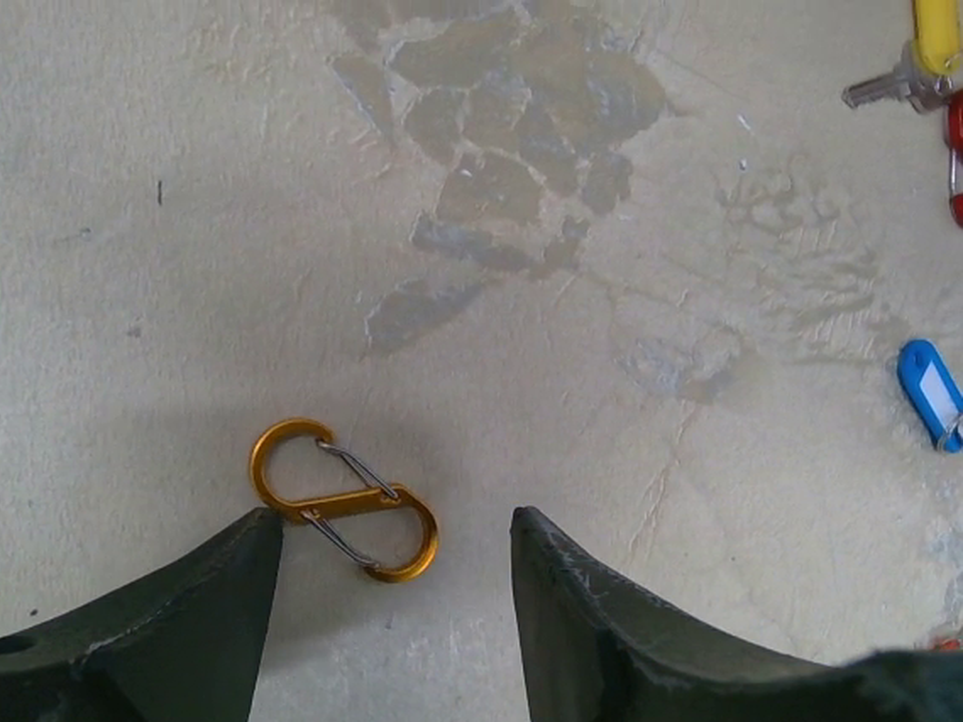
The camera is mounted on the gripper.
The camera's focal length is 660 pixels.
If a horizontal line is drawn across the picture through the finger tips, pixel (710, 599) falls below it.
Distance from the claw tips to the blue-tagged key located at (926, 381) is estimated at 0.207 meters.
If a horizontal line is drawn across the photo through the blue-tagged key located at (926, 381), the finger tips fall below it.
